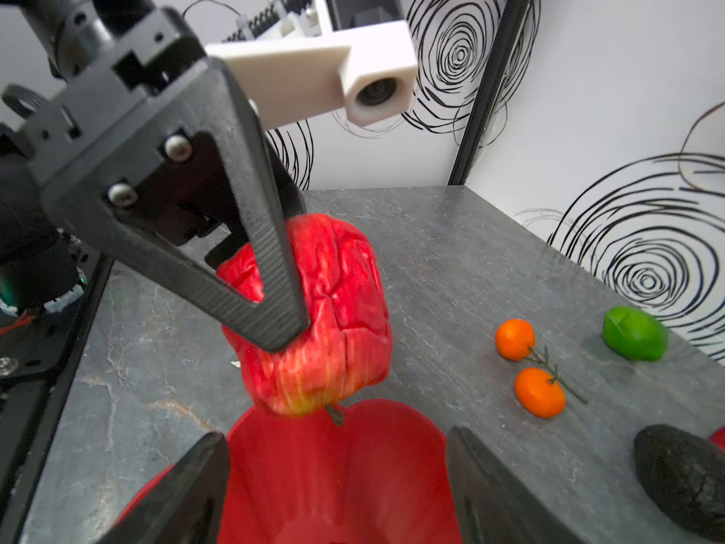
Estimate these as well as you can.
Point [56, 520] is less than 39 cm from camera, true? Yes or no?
yes
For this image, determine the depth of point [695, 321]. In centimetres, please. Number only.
48
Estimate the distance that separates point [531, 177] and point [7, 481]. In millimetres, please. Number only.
840
